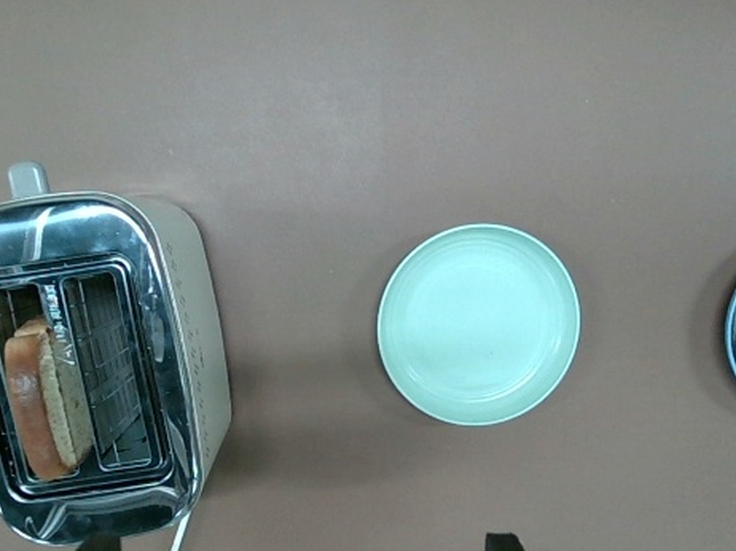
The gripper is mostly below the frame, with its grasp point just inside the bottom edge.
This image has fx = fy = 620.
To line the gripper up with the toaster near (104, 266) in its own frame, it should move 15.2 centimeters left and 7.2 centimeters up.
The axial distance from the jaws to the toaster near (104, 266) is 25.8 centimeters.
